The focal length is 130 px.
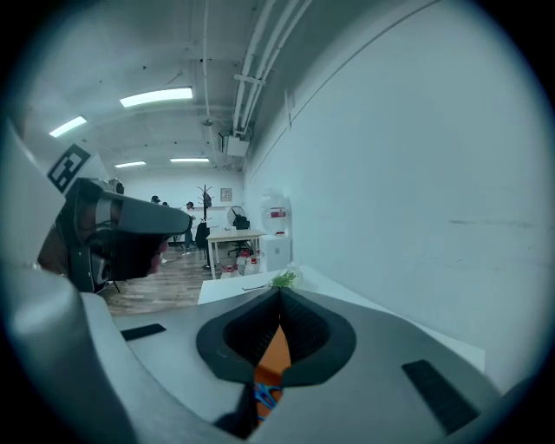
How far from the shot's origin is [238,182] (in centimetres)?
514.1

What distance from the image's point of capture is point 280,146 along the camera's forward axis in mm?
1652

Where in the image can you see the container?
(274, 352)

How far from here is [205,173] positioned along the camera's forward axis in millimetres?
4614

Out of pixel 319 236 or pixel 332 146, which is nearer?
pixel 332 146

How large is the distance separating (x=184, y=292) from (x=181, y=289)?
13.5 cm

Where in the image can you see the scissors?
[265, 396]

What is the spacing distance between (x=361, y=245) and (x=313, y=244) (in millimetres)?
451

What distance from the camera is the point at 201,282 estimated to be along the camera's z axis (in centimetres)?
194.6

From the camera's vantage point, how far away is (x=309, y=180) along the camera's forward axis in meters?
1.089

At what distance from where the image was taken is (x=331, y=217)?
86.1 centimetres

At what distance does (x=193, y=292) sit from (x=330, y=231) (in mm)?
2053

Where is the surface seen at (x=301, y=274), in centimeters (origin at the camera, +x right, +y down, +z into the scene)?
(9.7, 22.6, 54.1)

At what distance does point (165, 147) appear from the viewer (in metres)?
3.249

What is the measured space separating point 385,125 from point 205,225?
9.845 feet

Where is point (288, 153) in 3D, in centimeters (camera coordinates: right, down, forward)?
(11.0, -80.7, 144.3)

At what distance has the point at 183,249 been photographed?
12.079ft

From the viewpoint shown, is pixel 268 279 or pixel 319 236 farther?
pixel 319 236

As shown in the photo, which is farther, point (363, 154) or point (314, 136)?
point (314, 136)
